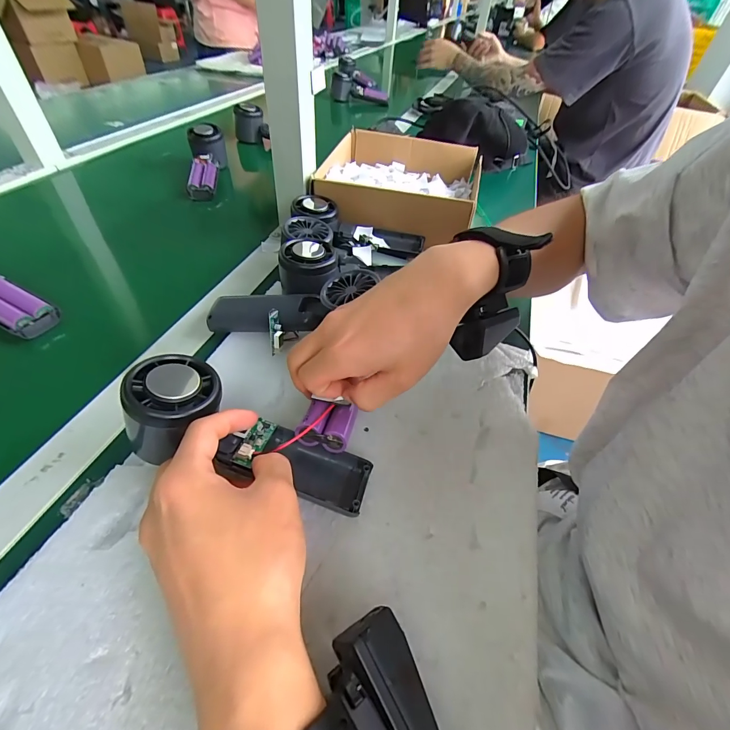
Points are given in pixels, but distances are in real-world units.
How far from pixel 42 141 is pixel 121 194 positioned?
0.113 metres

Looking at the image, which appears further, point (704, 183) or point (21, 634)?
point (704, 183)

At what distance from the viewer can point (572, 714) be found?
26.7 centimetres

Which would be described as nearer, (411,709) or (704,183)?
(411,709)

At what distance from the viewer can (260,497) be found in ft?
0.582

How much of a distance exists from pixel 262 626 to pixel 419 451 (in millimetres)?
164

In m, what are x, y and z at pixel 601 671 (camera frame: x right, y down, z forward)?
(0.165, 0.214, 0.257)

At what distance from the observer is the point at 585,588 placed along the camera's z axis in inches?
11.24

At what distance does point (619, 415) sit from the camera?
1.016 feet

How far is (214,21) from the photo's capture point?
4.212 ft

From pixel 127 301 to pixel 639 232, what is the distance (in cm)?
87.2

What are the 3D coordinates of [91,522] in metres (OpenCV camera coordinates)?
(-0.168, 0.096, 0.225)

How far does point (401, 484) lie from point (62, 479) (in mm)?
234

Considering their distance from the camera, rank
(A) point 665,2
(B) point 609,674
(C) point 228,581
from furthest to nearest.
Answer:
(A) point 665,2 → (B) point 609,674 → (C) point 228,581

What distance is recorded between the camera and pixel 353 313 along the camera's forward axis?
22.8 cm

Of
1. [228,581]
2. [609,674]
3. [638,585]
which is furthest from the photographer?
[609,674]

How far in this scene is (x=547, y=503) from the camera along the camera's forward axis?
38.0cm

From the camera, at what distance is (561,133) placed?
107.9cm

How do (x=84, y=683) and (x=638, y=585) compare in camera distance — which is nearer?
(x=84, y=683)

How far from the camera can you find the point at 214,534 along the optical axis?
0.517 ft

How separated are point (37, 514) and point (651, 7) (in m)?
1.448

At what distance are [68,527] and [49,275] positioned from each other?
2.213ft

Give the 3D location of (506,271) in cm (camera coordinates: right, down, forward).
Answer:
(9.8, -6.5, 25.4)
